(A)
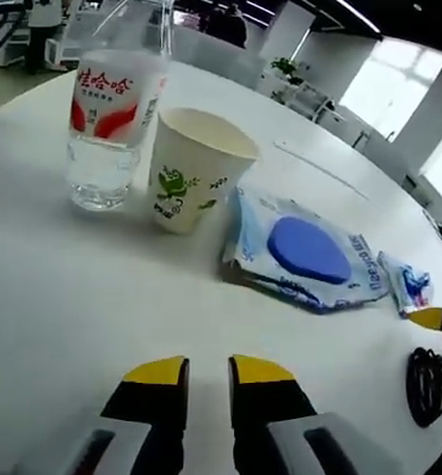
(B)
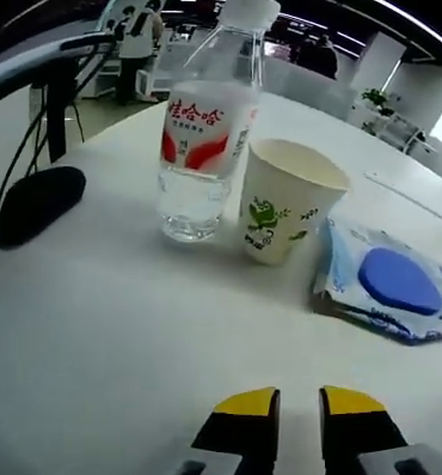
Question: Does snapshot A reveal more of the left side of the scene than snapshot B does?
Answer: No.

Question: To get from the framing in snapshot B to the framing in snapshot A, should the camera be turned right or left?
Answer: Right.

